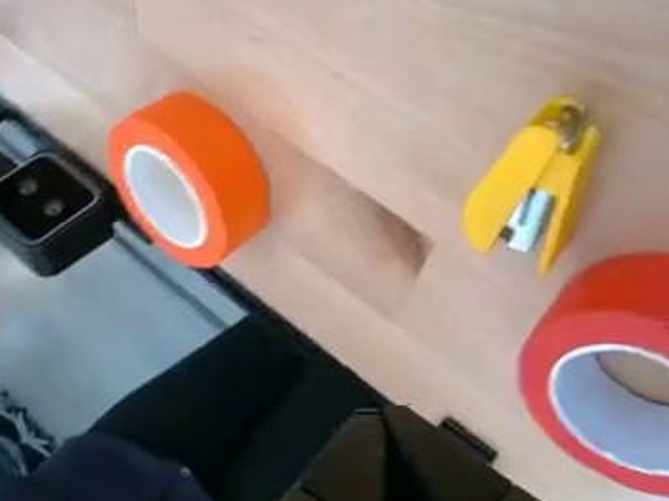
**open gripper how much for the small yellow stapler remover at pixel x=520, y=207 in cm? A rough figure will do.**
around 2 centimeters

**Sanity check: how long is the small yellow stapler remover at pixel x=520, y=207 really in cm? A rough figure will do.**
around 3 centimeters

